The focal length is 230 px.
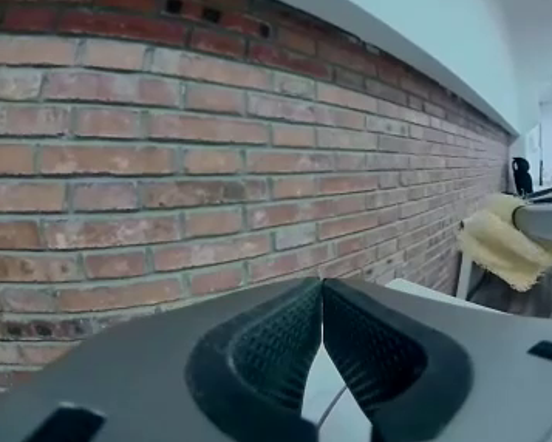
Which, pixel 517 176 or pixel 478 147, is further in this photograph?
pixel 517 176

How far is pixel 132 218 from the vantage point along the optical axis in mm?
382

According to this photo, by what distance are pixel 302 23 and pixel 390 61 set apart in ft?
1.207

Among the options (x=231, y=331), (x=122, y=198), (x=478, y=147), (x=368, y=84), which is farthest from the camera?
(x=478, y=147)

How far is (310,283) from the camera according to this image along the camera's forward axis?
0.108 m

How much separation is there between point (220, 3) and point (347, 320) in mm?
543

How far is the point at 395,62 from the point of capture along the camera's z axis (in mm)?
600

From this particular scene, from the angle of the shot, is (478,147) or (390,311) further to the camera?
(478,147)

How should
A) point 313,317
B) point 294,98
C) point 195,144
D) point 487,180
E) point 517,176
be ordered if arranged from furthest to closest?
point 517,176 > point 487,180 > point 294,98 > point 195,144 > point 313,317

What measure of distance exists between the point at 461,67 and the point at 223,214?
1.023 m

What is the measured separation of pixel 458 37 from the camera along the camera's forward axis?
0.576 m

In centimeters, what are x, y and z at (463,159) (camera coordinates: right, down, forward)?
(102.3, -29.3, 100.1)

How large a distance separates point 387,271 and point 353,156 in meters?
0.437

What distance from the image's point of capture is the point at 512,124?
4.311ft

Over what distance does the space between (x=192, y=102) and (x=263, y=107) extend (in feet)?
0.468

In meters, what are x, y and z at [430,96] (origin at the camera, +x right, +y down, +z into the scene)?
(0.641, -0.500, 0.741)

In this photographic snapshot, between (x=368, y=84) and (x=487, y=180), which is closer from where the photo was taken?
(x=368, y=84)

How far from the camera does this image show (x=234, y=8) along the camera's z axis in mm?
353

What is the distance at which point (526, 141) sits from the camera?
1690 millimetres

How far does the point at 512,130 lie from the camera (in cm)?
145.8

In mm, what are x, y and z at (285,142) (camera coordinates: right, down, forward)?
(17, -167, 483)

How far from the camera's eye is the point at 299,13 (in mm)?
414

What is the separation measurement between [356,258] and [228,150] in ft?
1.552
